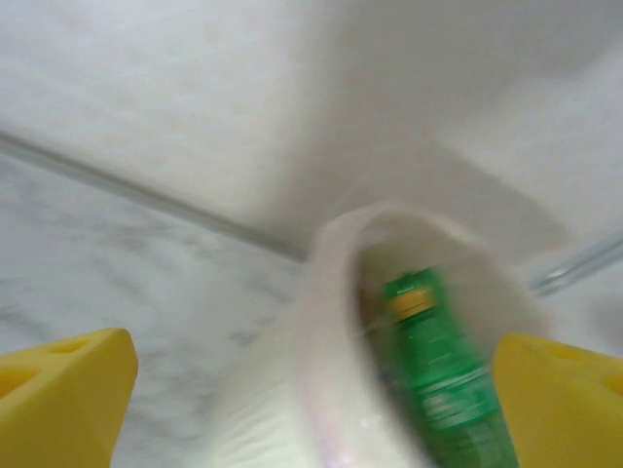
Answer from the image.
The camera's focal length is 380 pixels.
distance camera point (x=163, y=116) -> 49.2cm or so.
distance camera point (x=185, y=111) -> 48.5cm or so.
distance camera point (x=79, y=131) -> 50.8cm or so.
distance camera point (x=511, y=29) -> 40.8cm or so.
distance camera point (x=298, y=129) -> 50.6cm or so.
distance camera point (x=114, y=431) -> 8.8cm or so.
